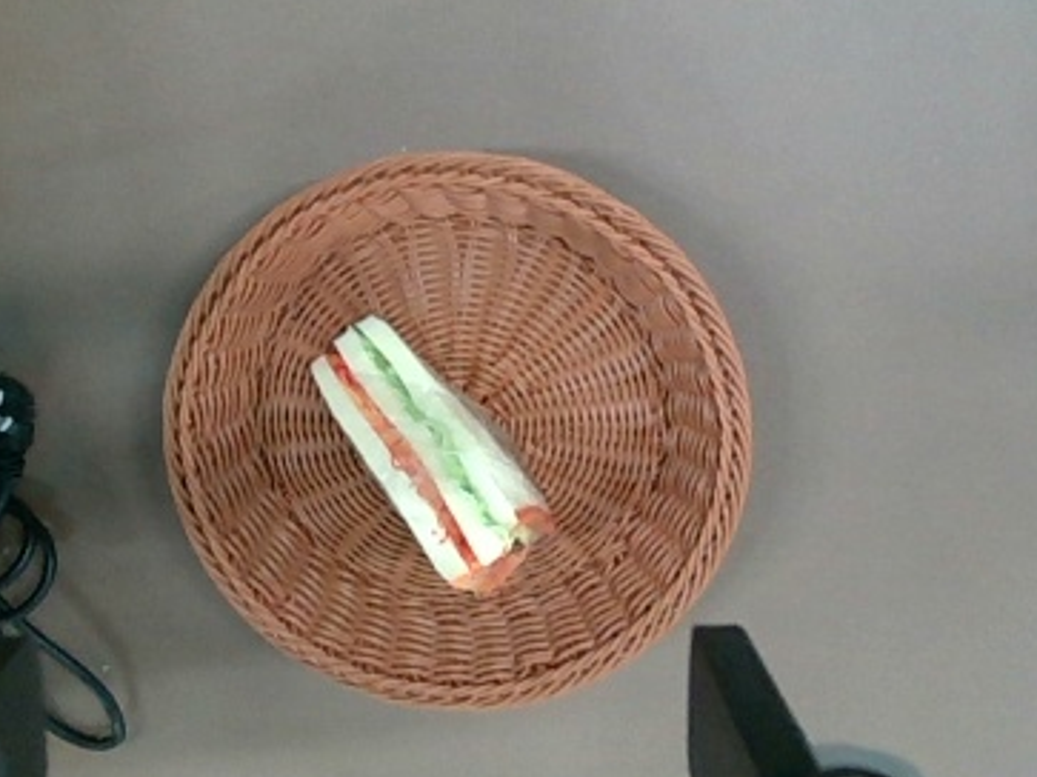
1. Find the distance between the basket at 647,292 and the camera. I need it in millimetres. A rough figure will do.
557 mm
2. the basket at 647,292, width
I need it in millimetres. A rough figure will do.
292 mm
